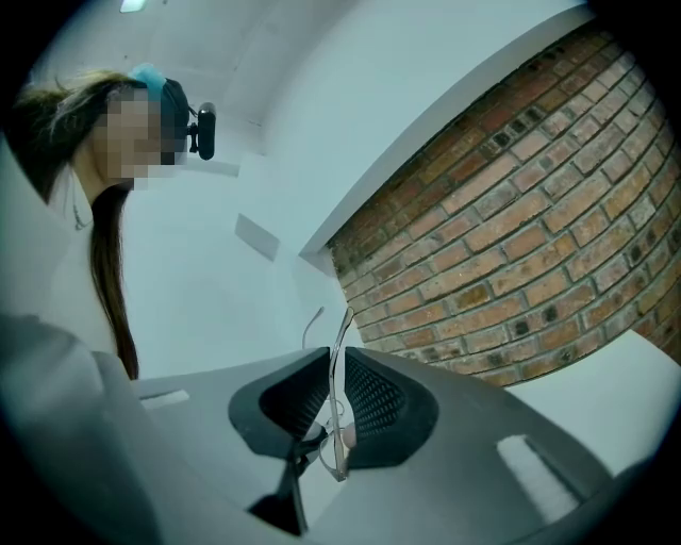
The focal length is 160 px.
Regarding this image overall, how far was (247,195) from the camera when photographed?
73.6cm

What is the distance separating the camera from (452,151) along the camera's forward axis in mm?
341

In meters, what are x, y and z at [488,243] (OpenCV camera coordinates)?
(0.361, -0.067, 0.307)

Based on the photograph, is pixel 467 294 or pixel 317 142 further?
pixel 317 142

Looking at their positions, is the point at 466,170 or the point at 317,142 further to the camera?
the point at 317,142

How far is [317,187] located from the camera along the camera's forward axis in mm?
529

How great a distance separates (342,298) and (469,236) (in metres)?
0.513

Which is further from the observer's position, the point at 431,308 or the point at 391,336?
the point at 391,336

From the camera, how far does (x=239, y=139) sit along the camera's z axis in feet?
3.045

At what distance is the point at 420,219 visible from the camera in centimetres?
43.7

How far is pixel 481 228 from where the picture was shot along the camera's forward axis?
318 mm

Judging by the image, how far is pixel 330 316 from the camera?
24.33 inches

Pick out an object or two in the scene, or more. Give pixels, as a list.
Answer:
- glasses (341, 331)

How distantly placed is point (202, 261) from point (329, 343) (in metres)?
0.592

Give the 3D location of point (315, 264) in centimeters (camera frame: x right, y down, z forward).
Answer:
(-11.2, -2.6, 69.4)

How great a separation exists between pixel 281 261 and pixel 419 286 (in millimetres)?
541

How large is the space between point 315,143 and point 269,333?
2.457ft

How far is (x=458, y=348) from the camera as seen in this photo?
14.01 inches
